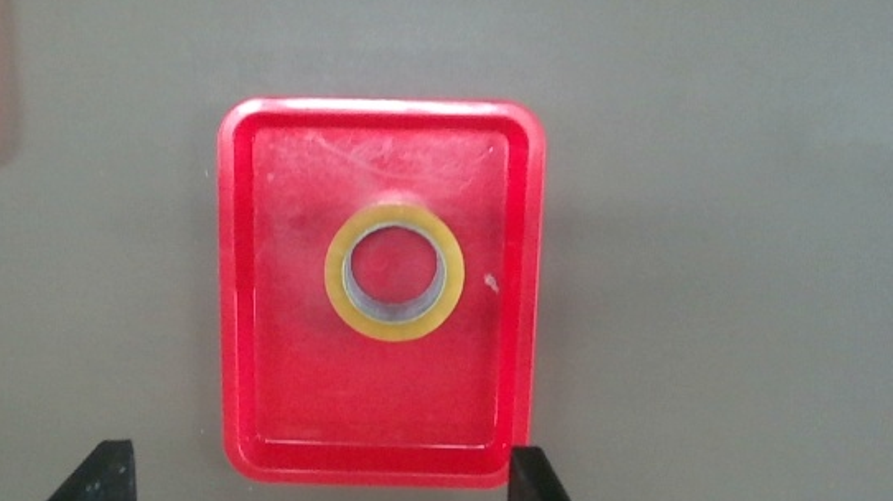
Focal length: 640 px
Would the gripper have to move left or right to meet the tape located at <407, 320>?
right
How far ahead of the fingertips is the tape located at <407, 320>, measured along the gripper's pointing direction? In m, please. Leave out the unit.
0.343
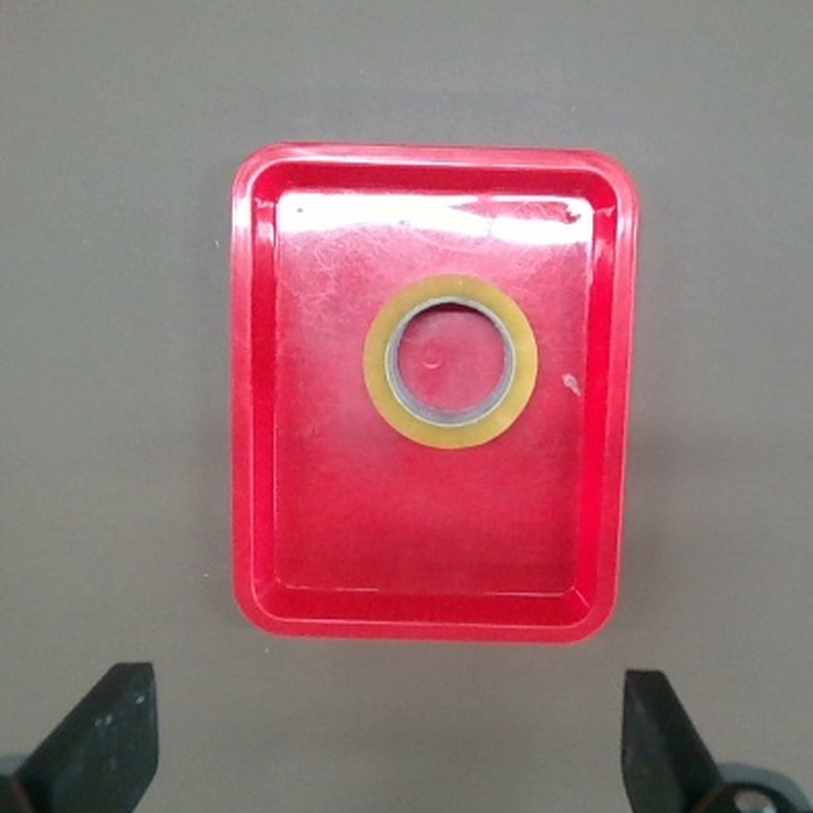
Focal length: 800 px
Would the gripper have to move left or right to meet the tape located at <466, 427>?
right
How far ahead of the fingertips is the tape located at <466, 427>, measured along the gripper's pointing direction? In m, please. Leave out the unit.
0.348
